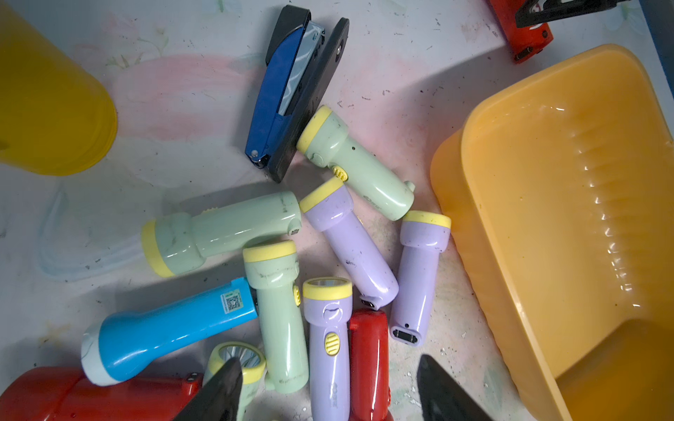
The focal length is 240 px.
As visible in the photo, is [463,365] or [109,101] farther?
[463,365]

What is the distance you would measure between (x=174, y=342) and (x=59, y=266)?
0.120 m

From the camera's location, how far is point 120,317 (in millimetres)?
178

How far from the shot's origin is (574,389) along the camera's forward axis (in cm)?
28.8

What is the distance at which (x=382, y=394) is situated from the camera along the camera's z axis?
8.39 inches

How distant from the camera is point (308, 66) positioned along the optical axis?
225 mm

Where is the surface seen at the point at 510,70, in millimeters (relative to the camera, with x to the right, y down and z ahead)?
(229, -182, 297)

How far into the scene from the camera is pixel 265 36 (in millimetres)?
240

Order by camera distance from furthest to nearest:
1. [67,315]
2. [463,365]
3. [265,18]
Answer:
[463,365]
[265,18]
[67,315]

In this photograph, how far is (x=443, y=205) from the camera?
0.252m

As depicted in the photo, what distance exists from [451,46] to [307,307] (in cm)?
32.3

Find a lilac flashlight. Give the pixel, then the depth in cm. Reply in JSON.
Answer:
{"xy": [329, 349], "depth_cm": 20.0}

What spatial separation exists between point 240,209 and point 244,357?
11.7 cm

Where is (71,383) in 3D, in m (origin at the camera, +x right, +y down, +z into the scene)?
(-0.191, 0.110, 0.174)

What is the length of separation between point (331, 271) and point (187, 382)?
14.8 centimetres

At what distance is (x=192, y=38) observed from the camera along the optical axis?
0.742 ft

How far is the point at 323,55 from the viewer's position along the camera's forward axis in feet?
0.699

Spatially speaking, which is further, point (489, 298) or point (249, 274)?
point (489, 298)
